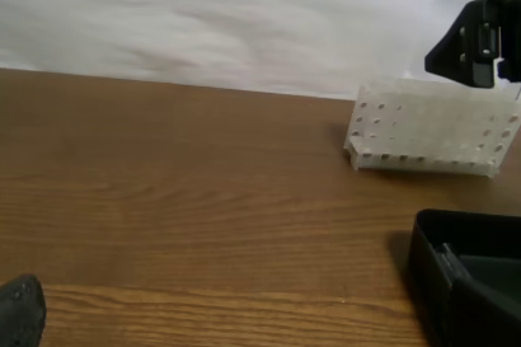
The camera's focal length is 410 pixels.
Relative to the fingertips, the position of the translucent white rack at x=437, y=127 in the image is higher.
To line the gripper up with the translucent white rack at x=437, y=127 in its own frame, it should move 20.7 cm to the right and 10.5 cm down.
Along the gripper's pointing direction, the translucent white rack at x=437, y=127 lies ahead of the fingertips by 35.4 cm.
